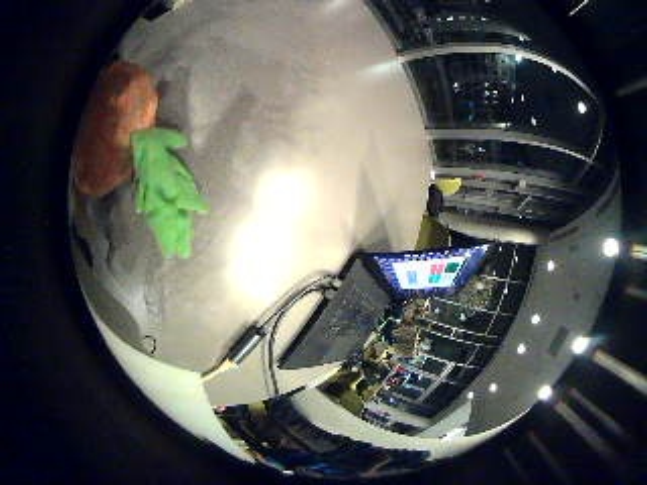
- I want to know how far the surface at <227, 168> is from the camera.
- 0.108 metres
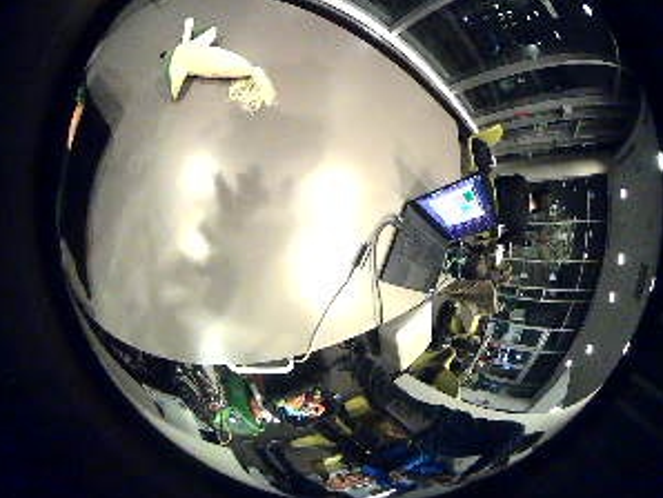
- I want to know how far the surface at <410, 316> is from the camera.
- 1.271 metres
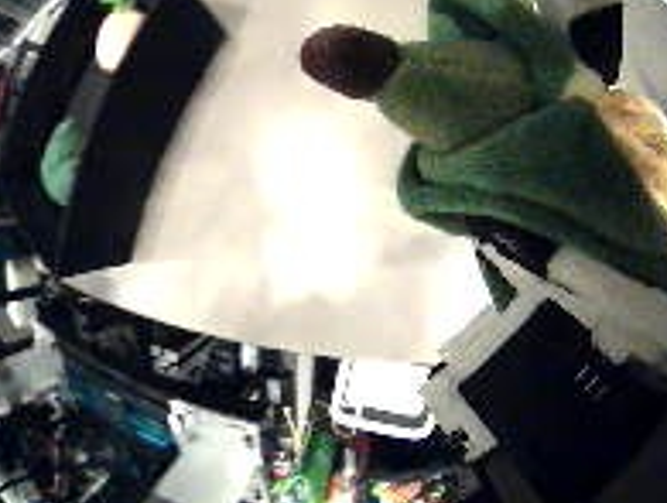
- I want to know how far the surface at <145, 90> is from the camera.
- 0.230 metres
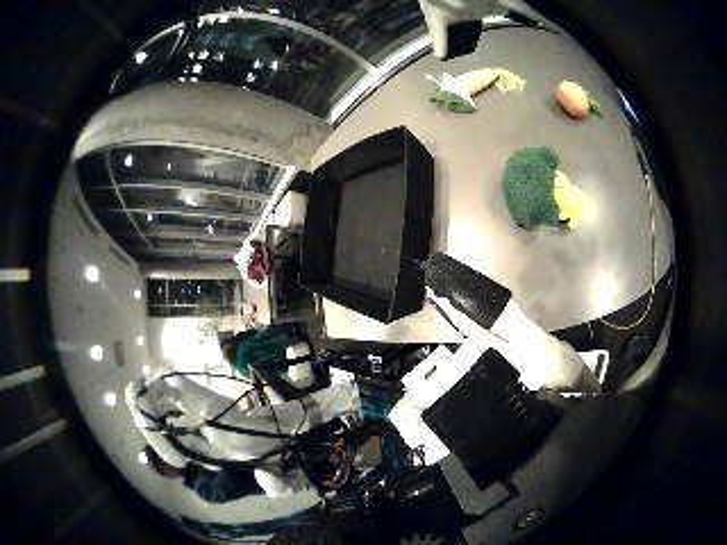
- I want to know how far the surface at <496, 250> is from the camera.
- 0.279 metres
